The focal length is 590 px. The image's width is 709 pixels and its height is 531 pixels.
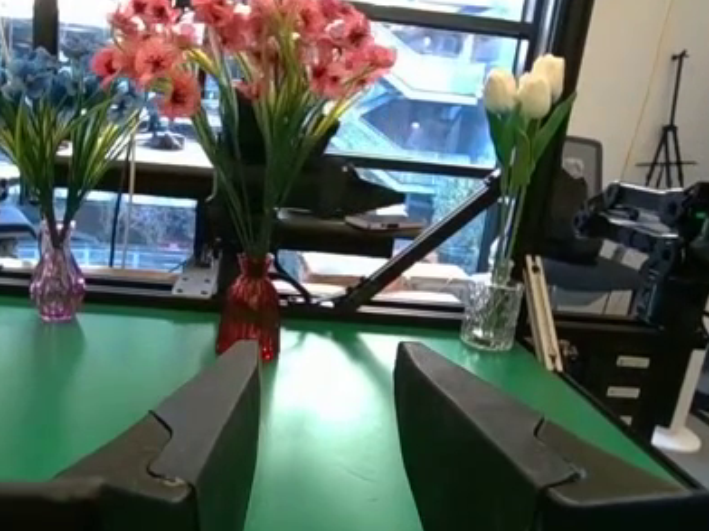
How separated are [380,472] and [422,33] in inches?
136.21

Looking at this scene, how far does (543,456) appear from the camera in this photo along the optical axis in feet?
0.221

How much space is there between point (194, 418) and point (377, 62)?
495 mm

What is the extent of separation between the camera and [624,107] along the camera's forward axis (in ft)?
11.238

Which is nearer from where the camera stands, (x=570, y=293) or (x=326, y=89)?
(x=326, y=89)

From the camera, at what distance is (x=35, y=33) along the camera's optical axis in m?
1.001

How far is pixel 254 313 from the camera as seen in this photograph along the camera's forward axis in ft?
1.944

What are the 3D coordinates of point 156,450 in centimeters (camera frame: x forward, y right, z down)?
(6.2, -2.2, 2.0)

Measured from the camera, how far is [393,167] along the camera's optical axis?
3.629m

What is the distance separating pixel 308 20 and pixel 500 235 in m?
0.403

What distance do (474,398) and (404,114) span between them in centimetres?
366.3

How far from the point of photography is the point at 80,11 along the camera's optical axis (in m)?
1.055

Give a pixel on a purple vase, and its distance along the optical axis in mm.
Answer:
(56, 277), 619 mm

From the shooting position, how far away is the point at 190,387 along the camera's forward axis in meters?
0.081

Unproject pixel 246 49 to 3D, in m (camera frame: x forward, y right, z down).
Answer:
(0.481, -0.091, -0.181)

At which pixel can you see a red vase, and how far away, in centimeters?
(248, 309), 59.2 centimeters

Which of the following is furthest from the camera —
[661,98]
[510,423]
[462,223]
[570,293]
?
[661,98]

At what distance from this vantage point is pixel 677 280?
847 millimetres

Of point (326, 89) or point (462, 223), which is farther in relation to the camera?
point (462, 223)
